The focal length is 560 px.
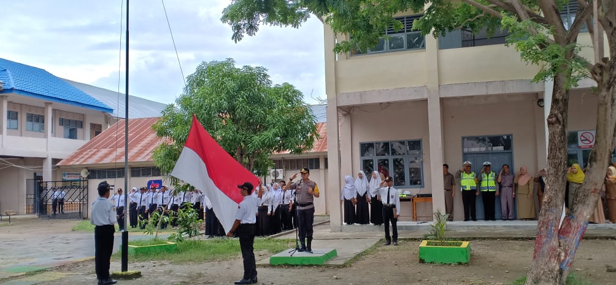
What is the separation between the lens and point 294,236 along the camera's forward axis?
15.7m

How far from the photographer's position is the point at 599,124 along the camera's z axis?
23.1 ft

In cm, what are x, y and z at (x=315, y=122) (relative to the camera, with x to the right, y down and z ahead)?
(25, -66, 1844)

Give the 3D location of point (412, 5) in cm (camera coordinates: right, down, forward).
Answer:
(193, -252, 1029)

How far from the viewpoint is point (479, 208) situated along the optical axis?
16182mm

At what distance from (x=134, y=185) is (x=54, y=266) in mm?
17128

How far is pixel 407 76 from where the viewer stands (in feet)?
50.7

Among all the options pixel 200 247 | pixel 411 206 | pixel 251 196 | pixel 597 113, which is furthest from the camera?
pixel 411 206

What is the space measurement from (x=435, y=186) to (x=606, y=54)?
5.50 m

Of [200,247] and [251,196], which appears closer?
[251,196]

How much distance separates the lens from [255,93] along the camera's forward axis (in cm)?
1617

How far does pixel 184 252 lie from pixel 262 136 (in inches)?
183

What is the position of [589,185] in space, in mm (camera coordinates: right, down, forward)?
(3537, 543, 7005)

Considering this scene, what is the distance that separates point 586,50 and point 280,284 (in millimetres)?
10773

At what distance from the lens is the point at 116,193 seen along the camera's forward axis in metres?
23.7

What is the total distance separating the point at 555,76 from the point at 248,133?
10156mm

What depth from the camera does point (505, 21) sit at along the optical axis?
744cm

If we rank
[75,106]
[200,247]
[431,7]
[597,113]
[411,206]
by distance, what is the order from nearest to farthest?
[597,113], [431,7], [200,247], [411,206], [75,106]

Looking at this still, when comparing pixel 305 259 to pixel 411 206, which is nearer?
pixel 305 259

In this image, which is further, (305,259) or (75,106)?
(75,106)

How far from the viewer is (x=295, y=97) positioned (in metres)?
17.2

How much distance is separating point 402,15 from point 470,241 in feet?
22.8

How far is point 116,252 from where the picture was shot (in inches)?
504
